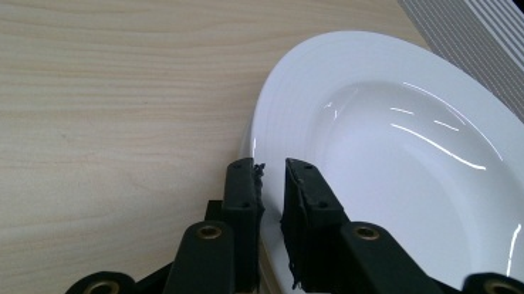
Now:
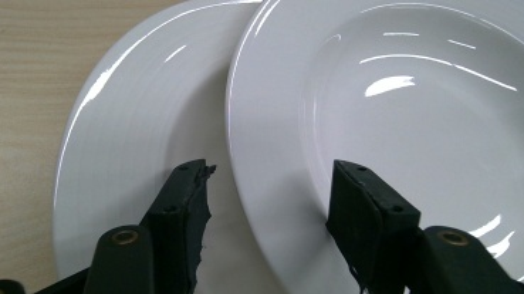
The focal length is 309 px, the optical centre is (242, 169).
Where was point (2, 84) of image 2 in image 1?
[168, 112]
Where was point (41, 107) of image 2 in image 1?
[193, 129]
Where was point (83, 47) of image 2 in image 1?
[216, 85]
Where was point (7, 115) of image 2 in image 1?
[173, 135]
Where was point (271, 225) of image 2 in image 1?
hidden
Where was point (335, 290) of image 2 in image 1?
hidden
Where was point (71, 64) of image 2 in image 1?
[209, 98]
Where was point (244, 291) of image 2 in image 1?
hidden
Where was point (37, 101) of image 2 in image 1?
[190, 125]
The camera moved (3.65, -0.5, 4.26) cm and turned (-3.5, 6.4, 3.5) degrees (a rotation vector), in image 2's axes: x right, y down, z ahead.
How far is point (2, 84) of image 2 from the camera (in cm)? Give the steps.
Match in image 1: (168, 112)
Lens distortion: small
Without the rotation = (168, 112) rotated by (3.5, -6.4, -3.5) degrees = (125, 96)
Disparity in x = 125 - 2 = 123 px
Pixels from centre = 125 - 242 = -117 px
Depth = (focal length · move right - pixels from centre · move ahead) / disparity = (309 · 3.65 - (-117) · 4.26) / 123 = (1127.85 - (-498.42)) / 123 = 1626.27 / 123 = 13.2 cm
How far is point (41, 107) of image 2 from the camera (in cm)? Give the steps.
Match in image 1: (193, 129)
Lens distortion: small
Without the rotation = (193, 129) rotated by (3.5, -6.4, -3.5) degrees = (153, 113)
Disparity in x = 153 - 41 = 112 px
Pixels from centre = 153 - 242 = -89 px
Depth = (focal length · move right - pixels from centre · move ahead) / disparity = (309 · 3.65 - (-89) · 4.26) / 112 = (1127.85 - (-379.14)) / 112 = 1506.99 / 112 = 13.5 cm
